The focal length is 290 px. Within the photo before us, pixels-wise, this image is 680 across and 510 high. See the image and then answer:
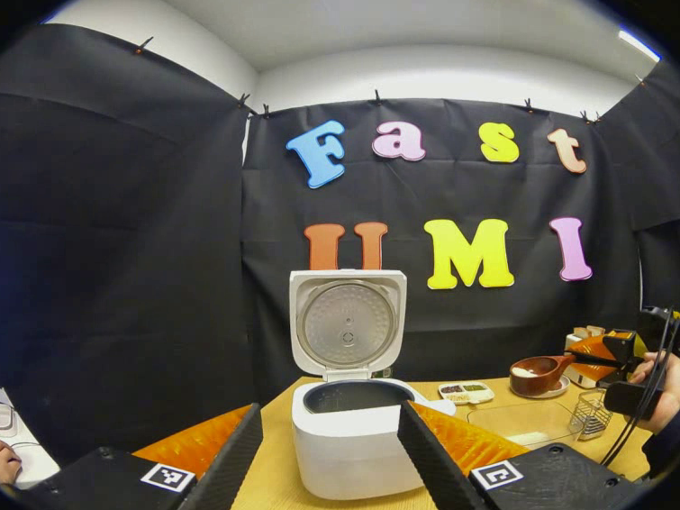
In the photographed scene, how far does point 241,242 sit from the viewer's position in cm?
105.6

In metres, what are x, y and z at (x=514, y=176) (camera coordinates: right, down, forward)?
(0.692, -0.375, 0.958)

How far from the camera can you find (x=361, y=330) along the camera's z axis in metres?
0.55

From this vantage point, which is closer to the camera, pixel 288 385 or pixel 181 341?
pixel 181 341

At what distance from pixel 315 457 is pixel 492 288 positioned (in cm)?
87.9

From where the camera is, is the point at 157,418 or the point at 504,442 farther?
the point at 157,418

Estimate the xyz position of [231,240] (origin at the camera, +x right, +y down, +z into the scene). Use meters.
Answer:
(-0.398, -0.068, 1.000)

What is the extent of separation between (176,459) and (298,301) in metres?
0.45

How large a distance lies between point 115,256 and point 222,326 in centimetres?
46.4

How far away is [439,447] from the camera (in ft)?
0.27

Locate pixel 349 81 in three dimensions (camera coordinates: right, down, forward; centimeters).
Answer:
(6.4, -126.1, 151.7)

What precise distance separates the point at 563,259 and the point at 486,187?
17.08 inches

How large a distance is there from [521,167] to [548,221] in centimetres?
27.1

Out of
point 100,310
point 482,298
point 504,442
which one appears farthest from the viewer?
point 482,298

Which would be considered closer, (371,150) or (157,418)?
(157,418)

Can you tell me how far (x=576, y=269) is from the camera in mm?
813

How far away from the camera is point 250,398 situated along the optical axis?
0.94 meters

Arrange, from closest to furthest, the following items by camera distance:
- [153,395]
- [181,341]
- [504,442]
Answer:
[504,442] < [153,395] < [181,341]

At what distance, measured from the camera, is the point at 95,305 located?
0.53 metres

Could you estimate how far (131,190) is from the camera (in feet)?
2.11

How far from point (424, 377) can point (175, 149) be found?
1.23 m

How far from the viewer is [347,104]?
3.710ft

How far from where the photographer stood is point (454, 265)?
3.163 feet
